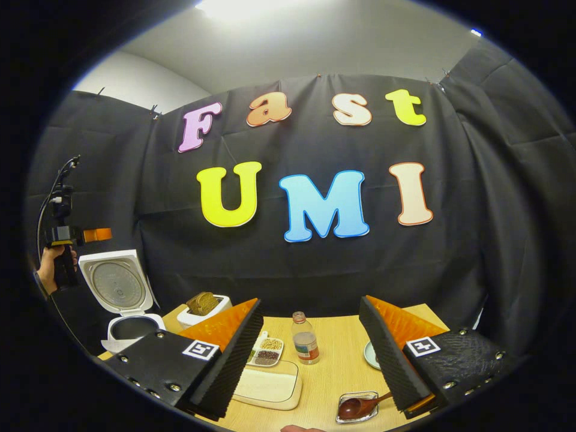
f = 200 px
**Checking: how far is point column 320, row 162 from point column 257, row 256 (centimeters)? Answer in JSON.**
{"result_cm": 54.1}

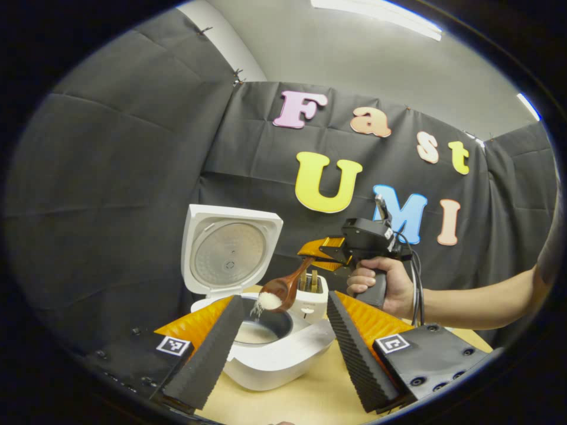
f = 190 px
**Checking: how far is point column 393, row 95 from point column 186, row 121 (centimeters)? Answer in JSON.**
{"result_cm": 256.0}

